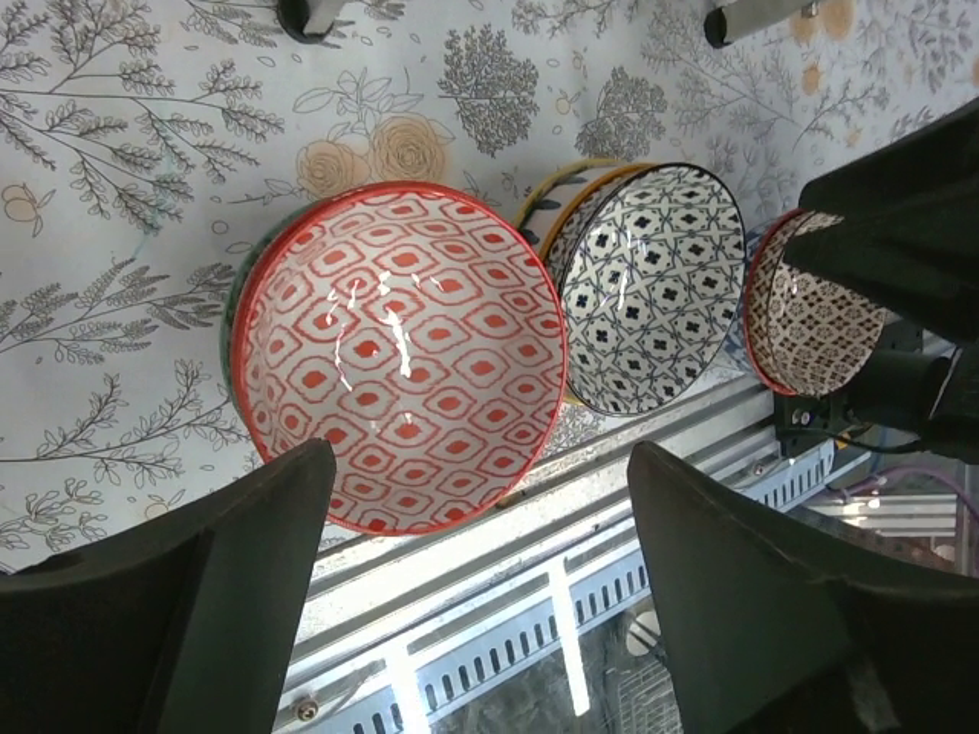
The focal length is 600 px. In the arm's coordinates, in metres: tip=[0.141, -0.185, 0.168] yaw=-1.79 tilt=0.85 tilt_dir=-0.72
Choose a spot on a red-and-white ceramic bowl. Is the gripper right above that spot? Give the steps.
Red-and-white ceramic bowl: at (400, 337)
Spot straight below the gripper: (357, 386)
Gap right in the picture ≈ 0.019 m
Gap up in the picture ≈ 0.019 m
Picture right, in the arm's axes = (cos(yaw), sin(yaw)) = (cos(-1.79), sin(-1.79)) = (-0.217, -0.976)
Picture up, in the arm's axes = (-sin(yaw), cos(yaw)) = (0.976, -0.217)
Move = gap right * picture right + gap up * picture up = 0.019 * (-0.217, -0.976) + 0.019 * (0.976, -0.217) = (0.014, -0.023) m
Goal = tip + move = (0.141, -0.185) + (0.014, -0.023) = (0.155, -0.208) m
Length of the move = sqrt(0.014^2 + (-0.023)^2) = 0.027 m
Lined up (within 0.02 m)? 0.027 >= 0.02, so no
